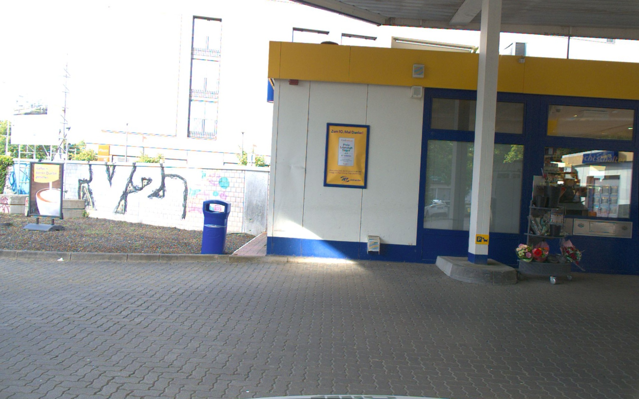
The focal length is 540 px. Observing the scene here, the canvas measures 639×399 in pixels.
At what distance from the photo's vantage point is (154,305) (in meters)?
6.38

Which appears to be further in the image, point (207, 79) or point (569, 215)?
point (207, 79)

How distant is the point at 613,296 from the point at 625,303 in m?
0.28

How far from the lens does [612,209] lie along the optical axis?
9.81 meters

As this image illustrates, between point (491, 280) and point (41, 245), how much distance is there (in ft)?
26.5

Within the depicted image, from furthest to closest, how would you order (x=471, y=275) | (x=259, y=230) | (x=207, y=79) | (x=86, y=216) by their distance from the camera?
(x=207, y=79) → (x=86, y=216) → (x=259, y=230) → (x=471, y=275)

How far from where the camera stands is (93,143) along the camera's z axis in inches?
1487

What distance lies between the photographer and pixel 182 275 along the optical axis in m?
8.08

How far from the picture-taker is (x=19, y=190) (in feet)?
62.0

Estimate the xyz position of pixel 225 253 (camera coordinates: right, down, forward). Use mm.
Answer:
(-1751, 956, 9437)

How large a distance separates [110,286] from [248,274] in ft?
6.35

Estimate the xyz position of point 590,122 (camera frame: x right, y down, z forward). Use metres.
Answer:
(5.87, -1.56, 11.88)

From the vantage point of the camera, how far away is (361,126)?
30.3 ft

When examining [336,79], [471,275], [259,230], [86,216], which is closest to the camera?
[471,275]

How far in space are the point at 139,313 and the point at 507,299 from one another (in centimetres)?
449

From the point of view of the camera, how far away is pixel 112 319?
569cm

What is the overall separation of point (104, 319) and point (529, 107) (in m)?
7.37

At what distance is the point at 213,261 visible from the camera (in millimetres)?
9222

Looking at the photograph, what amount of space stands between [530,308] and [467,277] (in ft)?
4.72

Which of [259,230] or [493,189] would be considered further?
[259,230]

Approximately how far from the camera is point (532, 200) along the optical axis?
8.60 metres

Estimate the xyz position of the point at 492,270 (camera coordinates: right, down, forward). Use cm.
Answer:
(245, 103, 786)

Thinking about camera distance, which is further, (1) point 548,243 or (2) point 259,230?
(2) point 259,230
